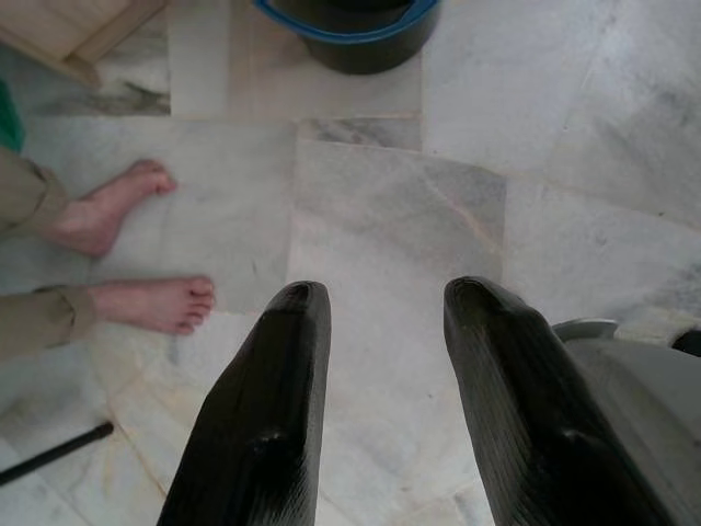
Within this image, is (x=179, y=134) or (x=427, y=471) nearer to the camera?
(x=427, y=471)

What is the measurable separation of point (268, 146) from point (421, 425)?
1.614 ft

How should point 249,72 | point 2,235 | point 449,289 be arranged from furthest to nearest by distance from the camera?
point 249,72, point 2,235, point 449,289

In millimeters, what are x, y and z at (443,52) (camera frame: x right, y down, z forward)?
(136, -320, 673)

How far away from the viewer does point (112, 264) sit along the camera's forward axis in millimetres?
768

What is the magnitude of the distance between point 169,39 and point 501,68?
56.1cm

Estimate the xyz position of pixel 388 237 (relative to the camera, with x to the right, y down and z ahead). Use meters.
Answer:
(0.053, -0.038, 0.674)

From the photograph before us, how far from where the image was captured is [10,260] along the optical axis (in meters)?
0.830

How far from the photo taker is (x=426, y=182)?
66.7 cm

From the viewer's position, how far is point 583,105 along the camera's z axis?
638 mm

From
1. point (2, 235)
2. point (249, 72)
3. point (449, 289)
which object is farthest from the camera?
point (249, 72)

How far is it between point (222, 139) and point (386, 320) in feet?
1.305

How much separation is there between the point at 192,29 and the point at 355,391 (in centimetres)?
66.6

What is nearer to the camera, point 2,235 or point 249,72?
point 2,235

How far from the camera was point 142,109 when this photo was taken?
776 mm

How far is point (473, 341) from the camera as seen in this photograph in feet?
0.258

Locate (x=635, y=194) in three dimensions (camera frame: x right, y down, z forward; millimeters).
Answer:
(396, -95, 620)

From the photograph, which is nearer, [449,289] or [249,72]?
[449,289]

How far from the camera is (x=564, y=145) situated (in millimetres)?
637

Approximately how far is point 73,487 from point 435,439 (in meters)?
0.628

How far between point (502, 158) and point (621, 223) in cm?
18.8

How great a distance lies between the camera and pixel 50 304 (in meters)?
0.602

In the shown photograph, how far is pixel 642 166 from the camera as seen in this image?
0.622 m
